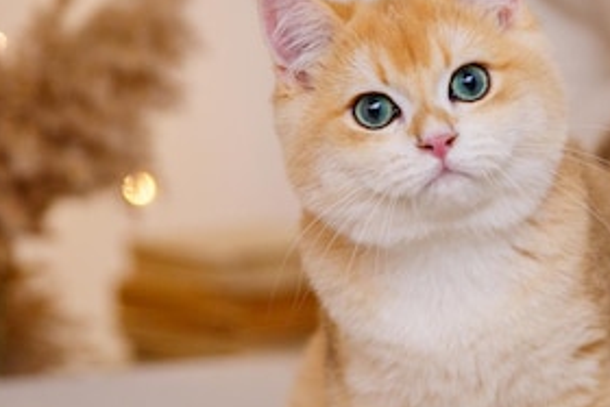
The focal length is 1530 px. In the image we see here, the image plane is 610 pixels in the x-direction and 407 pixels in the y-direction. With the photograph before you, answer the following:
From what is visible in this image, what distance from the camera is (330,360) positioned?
152 centimetres

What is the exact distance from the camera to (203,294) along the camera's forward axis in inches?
127

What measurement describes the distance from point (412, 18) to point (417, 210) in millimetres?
182

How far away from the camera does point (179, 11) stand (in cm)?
265

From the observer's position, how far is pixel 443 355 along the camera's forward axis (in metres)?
1.37

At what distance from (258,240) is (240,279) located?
0.11 meters

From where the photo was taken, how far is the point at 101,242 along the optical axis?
404cm

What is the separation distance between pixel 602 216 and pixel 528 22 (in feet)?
0.68

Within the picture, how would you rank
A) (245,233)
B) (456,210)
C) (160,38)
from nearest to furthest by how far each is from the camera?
(456,210) → (160,38) → (245,233)

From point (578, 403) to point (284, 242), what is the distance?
1847 mm

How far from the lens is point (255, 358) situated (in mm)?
3091

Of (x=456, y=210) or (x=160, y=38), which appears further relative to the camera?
(x=160, y=38)

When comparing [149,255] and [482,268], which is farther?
[149,255]

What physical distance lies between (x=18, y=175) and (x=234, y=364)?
48 cm

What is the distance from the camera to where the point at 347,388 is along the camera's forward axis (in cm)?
145

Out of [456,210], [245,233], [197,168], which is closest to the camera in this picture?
[456,210]

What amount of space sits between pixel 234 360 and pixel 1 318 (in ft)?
1.53

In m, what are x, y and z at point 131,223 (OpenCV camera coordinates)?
(-0.44, 0.05, 3.97)

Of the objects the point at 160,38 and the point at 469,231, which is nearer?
the point at 469,231

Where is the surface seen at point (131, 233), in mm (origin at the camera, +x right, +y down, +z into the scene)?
(-419, 75, 3766)

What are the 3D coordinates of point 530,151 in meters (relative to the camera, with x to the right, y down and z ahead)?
(0.20, -0.05, 1.36)

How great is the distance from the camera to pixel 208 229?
3588 millimetres

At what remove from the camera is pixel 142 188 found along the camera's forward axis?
108 inches
